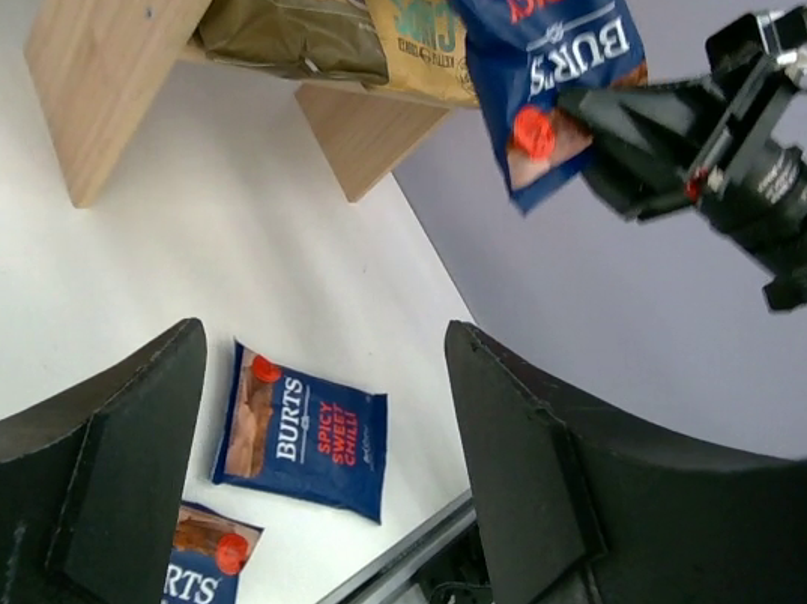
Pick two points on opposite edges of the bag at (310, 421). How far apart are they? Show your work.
True size ≈ 11.9 cm
Endpoints: (292, 497), (321, 378)
Size in the image = sqrt((321 - 292)^2 + (497 - 378)^2) = 122 px
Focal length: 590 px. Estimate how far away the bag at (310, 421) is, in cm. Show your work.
Depth = focal length * true size / size in the image = 590 * 11.9 / 122 = 57.5 cm
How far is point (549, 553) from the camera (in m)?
0.083
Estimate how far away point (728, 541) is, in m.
0.051
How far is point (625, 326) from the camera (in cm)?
79.8
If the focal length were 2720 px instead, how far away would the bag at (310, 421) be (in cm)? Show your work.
Depth = focal length * true size / size in the image = 2720 * 11.9 / 122 = 265.3 cm
